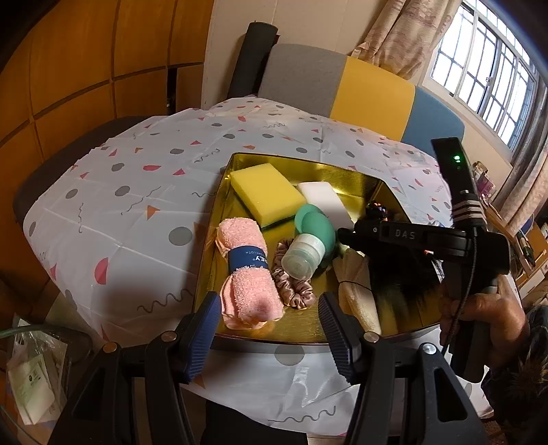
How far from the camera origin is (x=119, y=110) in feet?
2.012

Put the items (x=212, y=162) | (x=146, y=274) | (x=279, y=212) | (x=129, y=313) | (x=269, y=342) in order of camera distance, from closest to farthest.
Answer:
(x=269, y=342) → (x=129, y=313) → (x=146, y=274) → (x=279, y=212) → (x=212, y=162)

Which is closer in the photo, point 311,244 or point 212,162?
point 311,244

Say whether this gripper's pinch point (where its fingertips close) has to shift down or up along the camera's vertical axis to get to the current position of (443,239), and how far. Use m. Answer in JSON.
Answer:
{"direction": "up", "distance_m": 0.035}

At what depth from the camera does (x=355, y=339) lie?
0.074 m

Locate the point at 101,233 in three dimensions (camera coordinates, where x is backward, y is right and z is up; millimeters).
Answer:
(-226, -234, 7)

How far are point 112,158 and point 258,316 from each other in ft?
1.517

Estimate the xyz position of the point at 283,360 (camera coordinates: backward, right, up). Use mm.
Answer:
(-175, 13, -114)

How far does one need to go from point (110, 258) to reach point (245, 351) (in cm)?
19.6

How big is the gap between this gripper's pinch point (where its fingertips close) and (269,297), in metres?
0.051

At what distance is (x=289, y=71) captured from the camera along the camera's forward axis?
2.600 feet

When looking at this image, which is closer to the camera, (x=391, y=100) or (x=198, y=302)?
(x=198, y=302)

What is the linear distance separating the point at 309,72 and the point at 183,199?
3.102 ft

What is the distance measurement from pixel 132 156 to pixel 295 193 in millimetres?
361

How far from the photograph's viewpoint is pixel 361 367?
6.3 cm

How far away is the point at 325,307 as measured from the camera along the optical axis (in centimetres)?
10.3

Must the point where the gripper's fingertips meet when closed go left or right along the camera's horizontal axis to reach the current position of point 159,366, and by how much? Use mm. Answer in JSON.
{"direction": "left", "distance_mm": 38}

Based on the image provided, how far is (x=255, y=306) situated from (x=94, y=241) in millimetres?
239

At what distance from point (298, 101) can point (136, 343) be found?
1089mm

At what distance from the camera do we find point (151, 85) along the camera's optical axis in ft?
2.363

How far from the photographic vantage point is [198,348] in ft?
0.251

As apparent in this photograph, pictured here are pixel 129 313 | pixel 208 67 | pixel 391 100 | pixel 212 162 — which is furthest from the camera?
pixel 208 67

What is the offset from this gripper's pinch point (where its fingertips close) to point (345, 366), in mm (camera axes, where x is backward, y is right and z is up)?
(61, 31, -16)

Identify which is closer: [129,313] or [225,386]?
[225,386]

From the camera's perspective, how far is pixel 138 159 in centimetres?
35.6

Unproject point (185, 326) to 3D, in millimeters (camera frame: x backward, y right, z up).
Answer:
(-82, -37, -39)

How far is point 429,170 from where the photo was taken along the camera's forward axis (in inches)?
23.45
